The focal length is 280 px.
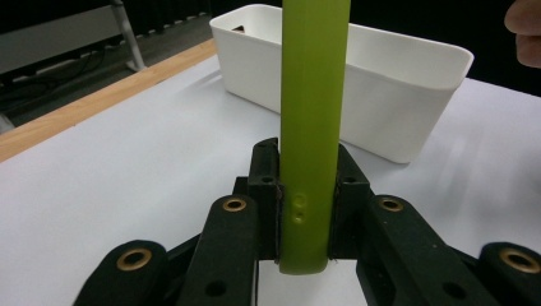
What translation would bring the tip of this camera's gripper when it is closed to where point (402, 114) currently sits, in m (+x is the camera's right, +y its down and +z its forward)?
(0.107, -0.042, 0.130)

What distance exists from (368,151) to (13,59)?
167.6 cm

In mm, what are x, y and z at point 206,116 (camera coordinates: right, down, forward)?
(-82, -47, 353)

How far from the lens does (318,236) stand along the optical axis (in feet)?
0.272

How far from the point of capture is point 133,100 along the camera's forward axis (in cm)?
38.7

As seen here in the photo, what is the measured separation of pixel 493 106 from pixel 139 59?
5.853 ft

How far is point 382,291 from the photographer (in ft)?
0.215

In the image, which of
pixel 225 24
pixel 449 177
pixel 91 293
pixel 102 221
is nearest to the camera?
pixel 91 293

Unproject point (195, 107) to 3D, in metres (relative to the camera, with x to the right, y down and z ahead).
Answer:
(-0.100, -0.061, 0.369)

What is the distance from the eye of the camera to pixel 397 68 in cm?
30.7

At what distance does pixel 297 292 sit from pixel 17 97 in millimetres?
2042

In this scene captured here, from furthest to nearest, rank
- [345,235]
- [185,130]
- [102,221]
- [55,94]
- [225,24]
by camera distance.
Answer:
[55,94] > [225,24] > [185,130] > [102,221] > [345,235]

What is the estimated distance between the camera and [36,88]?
163.0 cm

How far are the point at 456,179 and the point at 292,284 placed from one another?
195 millimetres

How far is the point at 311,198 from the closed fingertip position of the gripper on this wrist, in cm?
3.4

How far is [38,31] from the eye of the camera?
1294 mm

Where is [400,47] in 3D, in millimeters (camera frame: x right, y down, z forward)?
(139, -114, 296)

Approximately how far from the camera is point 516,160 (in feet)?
0.952

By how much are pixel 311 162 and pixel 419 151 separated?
238 mm

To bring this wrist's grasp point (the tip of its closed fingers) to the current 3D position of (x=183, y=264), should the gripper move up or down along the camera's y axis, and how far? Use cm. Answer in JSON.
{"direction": "down", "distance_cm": 2.0}

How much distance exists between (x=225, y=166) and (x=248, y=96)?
117 millimetres

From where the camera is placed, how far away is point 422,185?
267 mm

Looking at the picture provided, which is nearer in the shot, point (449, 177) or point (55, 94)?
point (449, 177)

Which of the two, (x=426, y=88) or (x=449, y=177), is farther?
(x=449, y=177)

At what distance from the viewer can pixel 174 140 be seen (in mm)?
321

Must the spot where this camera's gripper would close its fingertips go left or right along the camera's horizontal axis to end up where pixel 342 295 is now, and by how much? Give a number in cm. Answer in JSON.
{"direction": "right", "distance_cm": 4.2}

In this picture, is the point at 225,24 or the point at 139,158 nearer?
the point at 139,158
